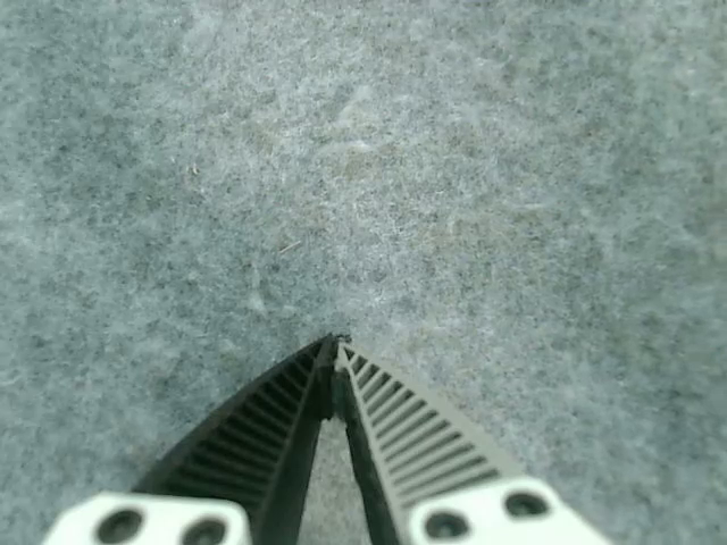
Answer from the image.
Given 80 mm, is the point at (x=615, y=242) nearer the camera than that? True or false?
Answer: False.
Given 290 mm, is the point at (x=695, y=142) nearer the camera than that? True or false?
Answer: True.
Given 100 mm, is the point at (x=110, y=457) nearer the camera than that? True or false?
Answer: False.
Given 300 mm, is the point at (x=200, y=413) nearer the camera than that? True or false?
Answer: True.
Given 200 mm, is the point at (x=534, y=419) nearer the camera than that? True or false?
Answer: True.
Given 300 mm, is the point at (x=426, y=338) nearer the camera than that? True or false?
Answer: True.
